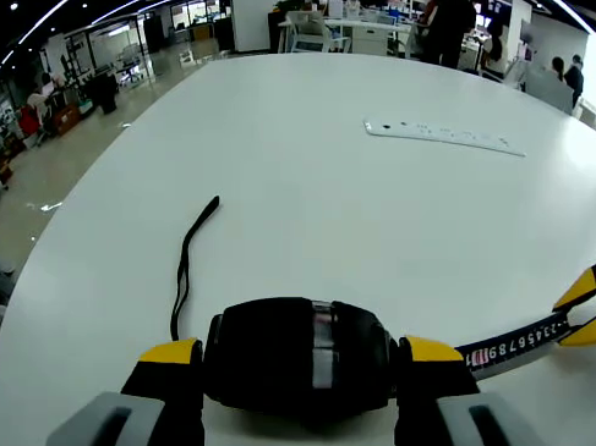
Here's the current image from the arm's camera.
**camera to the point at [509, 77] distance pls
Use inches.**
68.4 in

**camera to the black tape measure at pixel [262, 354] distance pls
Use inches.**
2.9 in

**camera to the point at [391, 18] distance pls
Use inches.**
128.0 in

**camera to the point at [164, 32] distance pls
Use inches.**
153.4 in

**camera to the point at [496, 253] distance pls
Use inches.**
7.3 in

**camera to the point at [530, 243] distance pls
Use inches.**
7.3 in

